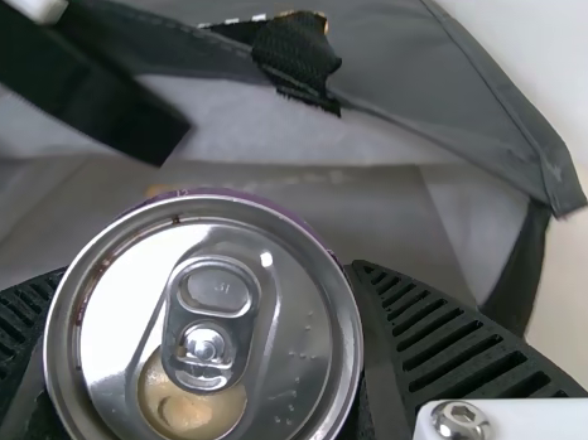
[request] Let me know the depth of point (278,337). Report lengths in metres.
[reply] roughly 0.085 metres
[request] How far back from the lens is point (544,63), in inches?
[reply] roughly 16.4 inches
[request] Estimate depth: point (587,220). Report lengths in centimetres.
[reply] roughly 40.6 centimetres
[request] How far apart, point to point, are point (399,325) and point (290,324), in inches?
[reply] roughly 0.9 inches
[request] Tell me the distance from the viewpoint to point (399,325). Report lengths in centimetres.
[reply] roughly 9.4 centimetres
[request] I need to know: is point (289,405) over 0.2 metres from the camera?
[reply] no
